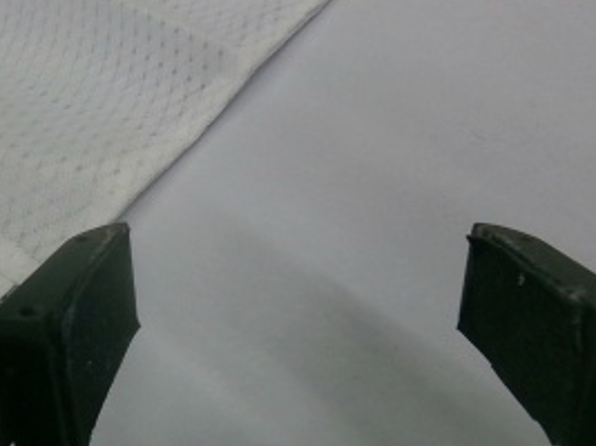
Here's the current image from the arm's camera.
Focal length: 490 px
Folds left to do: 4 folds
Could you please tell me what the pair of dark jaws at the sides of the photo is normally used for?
Gripping and holding objects
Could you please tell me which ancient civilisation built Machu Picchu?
Machu Picchu was built by the Inca civilisation.
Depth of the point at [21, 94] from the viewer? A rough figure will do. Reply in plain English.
The distance from the camera to the point at [21, 94] is 18cm.
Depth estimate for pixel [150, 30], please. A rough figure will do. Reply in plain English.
The photo places pixel [150, 30] at a depth of 19cm.
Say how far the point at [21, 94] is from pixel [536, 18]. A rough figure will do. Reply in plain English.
A string stretched from the point at [21, 94] to pixel [536, 18] would measure 19cm.
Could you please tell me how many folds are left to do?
There are 4 folds left to do.
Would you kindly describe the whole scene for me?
The view looks down on a plain, pale grey surface with some soft shadows across it. A white fabric with a pattern of small holes lies in the upper left corner. Two dark gripper fingers reach in from the lower left and right edges, with nothing held between them.
